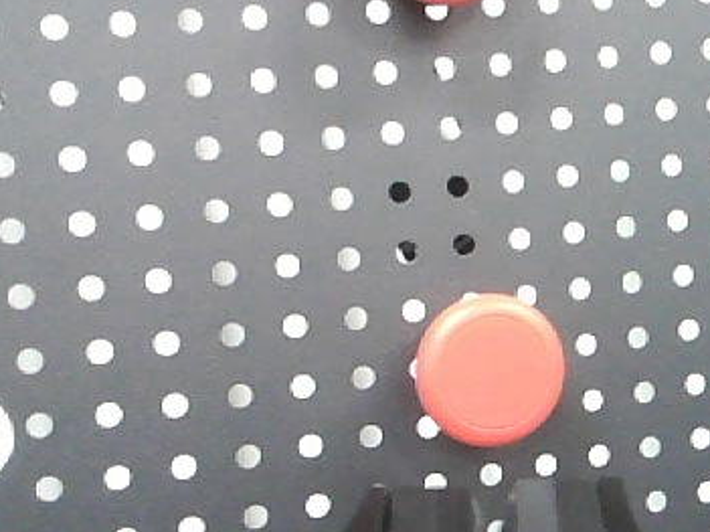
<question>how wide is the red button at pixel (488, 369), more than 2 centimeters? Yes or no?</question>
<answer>yes</answer>
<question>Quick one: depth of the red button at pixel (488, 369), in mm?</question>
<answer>255 millimeters</answer>
